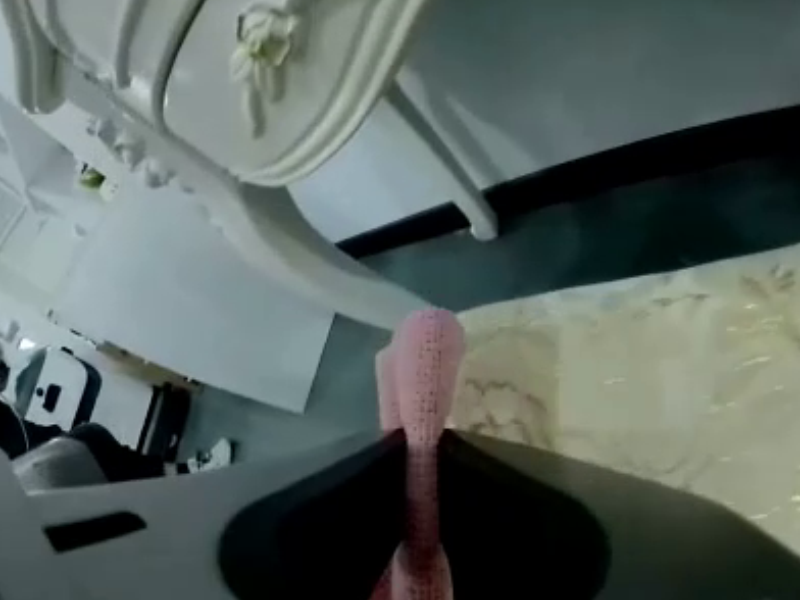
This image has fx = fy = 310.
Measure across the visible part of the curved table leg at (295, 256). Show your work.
Real size ≈ 6.7 cm
Edge pixels: (277, 280), (317, 230)
Apparent size = sqrt((317 - 277)^2 + (280 - 230)^2) = 64 px
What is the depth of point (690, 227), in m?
0.480
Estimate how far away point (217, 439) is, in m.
1.230
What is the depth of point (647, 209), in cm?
55.3
